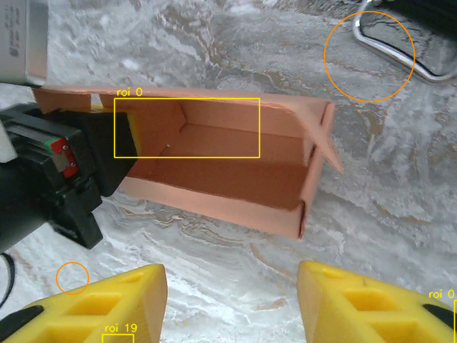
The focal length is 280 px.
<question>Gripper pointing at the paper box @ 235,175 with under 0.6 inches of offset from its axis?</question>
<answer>No.</answer>
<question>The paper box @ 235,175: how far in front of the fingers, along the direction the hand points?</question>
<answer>Around 6.0 inches to go.</answer>
